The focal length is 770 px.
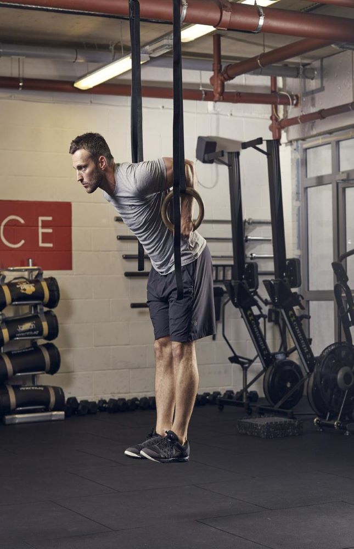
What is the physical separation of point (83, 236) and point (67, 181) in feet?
1.74

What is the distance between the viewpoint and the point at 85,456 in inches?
204

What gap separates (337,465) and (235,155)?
3096 mm

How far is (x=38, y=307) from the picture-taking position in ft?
22.0

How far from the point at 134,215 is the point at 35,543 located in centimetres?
167

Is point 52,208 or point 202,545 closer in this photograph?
point 202,545

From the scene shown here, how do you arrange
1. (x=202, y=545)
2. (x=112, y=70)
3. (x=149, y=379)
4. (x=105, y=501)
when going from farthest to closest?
(x=149, y=379)
(x=112, y=70)
(x=105, y=501)
(x=202, y=545)

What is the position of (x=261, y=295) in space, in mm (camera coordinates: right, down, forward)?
(875, 219, 7992)

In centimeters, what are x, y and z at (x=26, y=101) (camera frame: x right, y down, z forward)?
(-137, -157, 702)

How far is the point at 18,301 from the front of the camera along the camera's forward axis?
6500 millimetres

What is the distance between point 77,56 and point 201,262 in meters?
4.78

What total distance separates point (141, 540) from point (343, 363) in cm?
306

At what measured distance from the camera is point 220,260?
7793 millimetres

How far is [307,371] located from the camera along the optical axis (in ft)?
21.0

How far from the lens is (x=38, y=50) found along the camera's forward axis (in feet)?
21.6

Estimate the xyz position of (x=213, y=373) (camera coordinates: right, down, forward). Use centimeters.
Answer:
(37, 99, 777)

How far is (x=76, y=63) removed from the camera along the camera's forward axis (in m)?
7.21

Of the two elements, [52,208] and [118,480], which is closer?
[118,480]

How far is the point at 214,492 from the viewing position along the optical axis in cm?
420

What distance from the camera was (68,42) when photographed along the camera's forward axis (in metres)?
6.95

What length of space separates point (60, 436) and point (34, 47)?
10.7 feet

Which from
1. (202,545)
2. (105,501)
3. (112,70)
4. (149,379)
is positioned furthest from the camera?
(149,379)

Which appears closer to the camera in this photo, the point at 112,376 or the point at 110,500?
the point at 110,500
